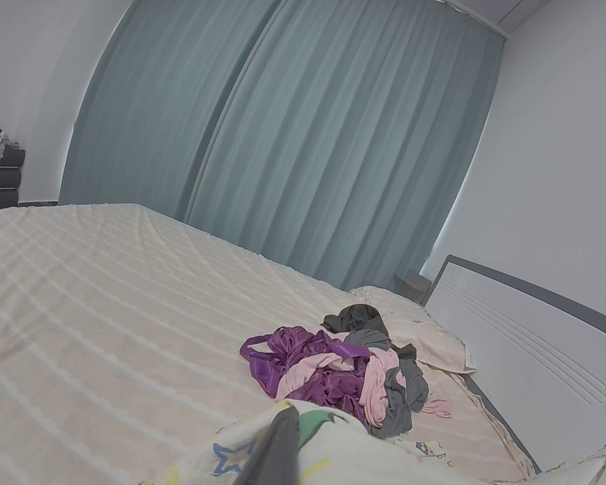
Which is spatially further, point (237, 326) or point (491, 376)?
point (491, 376)

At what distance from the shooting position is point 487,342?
755 millimetres

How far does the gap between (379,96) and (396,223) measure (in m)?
0.895

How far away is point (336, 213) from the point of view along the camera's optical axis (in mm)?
1620

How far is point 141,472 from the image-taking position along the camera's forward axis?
0.165 m

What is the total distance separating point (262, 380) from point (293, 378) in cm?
6.6

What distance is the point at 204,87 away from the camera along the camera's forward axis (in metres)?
1.597

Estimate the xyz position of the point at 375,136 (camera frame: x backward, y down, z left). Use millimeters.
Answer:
(-1575, -725, -481)

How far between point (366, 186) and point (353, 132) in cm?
37.5

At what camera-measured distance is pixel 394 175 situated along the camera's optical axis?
1627 mm

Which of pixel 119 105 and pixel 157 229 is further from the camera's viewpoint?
pixel 119 105

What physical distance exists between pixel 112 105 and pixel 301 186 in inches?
71.25

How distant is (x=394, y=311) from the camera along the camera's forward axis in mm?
942

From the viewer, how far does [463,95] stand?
150.9 centimetres

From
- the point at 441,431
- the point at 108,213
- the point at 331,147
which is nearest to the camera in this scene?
the point at 441,431

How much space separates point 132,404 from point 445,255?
1671 mm

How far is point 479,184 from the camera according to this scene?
135.1 centimetres

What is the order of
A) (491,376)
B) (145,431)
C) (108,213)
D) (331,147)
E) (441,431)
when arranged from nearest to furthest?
(145,431) < (441,431) < (491,376) < (108,213) < (331,147)

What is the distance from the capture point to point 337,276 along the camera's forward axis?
167.5 cm

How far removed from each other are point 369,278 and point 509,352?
3.785 ft

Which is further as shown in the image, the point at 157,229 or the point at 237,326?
the point at 157,229

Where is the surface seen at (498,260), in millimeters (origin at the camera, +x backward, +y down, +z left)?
(-939, 50, -900)

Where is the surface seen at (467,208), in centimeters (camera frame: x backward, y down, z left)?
(-141.1, -25.4, -105.5)
